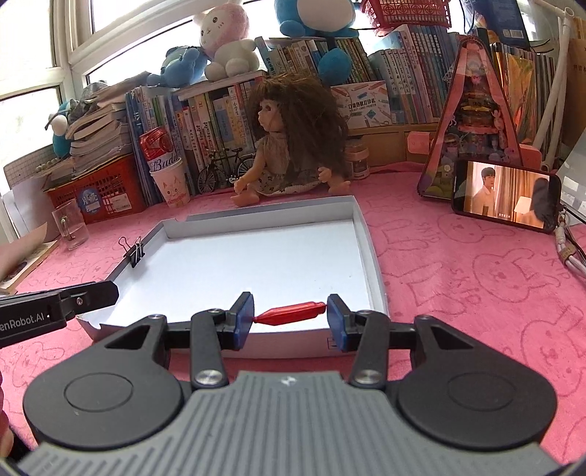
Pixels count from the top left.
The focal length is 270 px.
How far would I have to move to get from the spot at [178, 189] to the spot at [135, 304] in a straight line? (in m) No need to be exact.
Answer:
0.34
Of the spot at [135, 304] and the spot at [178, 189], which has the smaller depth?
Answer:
spot at [135, 304]
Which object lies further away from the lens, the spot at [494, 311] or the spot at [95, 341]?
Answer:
spot at [95, 341]
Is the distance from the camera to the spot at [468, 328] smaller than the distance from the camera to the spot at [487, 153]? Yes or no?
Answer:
yes
